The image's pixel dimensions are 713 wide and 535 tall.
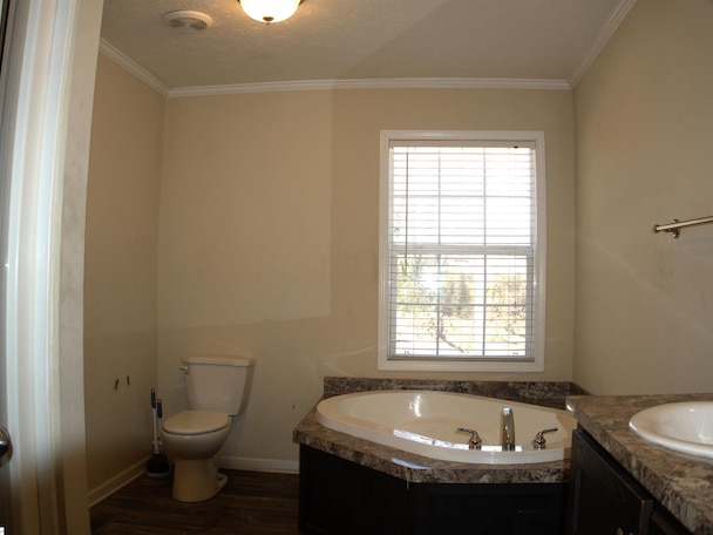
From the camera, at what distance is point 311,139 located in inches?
120

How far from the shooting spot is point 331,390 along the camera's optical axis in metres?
2.99

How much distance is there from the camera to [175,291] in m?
3.15

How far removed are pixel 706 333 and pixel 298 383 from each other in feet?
7.19

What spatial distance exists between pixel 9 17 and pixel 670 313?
2165 millimetres

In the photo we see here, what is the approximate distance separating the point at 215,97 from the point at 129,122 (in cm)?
58

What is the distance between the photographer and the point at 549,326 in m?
2.92

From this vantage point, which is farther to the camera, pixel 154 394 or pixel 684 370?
pixel 154 394

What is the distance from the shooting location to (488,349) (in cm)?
297

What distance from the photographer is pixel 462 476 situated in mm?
1793

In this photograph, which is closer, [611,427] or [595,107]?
[611,427]

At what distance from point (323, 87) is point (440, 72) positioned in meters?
0.74

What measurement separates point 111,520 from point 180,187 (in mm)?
1975

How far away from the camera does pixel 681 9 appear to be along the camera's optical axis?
68.1 inches

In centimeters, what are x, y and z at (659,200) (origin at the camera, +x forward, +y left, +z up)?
(190, -122, 27)

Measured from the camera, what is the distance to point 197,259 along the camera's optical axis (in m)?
3.13

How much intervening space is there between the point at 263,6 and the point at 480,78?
146 centimetres

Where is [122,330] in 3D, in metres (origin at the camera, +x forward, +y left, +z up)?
(2.79, 1.38, -0.37)

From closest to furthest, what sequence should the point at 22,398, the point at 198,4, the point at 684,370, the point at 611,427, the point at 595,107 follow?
the point at 22,398
the point at 611,427
the point at 684,370
the point at 198,4
the point at 595,107

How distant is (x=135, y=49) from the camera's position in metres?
2.62

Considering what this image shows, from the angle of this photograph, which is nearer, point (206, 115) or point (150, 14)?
point (150, 14)

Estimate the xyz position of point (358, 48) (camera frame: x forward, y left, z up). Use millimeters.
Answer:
(2588, -9, 1198)

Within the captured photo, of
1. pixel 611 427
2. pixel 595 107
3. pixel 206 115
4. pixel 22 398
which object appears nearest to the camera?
pixel 22 398
